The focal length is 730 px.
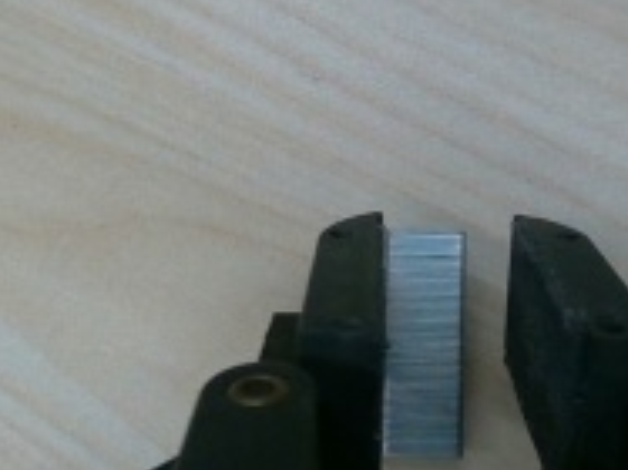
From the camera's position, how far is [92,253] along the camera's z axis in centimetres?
13.4

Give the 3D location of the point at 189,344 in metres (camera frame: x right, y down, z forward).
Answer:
(-0.021, 0.019, 0.129)

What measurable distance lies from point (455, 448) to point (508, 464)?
0.016 meters

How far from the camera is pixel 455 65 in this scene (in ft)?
0.426

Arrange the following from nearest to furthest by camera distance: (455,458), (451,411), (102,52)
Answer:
(451,411)
(455,458)
(102,52)

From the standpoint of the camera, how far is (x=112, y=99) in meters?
0.138

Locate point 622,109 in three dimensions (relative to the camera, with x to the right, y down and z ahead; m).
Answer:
(0.055, -0.022, 0.124)

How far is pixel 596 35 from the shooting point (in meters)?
0.127

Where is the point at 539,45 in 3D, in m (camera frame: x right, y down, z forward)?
(0.041, -0.034, 0.128)

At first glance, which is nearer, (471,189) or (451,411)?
(451,411)

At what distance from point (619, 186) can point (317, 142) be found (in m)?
0.054

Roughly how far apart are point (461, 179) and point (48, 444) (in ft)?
0.277

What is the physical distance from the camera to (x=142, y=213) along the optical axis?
0.439 ft

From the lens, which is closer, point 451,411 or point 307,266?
point 451,411

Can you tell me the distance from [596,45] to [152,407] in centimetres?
10.1

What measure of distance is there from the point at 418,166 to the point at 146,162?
0.161 ft

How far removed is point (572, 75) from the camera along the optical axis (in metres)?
0.126

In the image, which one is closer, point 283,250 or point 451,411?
point 451,411

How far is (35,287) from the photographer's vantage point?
0.134 metres

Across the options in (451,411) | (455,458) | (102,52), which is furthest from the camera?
(102,52)

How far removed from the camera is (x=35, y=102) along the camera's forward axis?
140 millimetres

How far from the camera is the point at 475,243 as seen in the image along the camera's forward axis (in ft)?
0.408
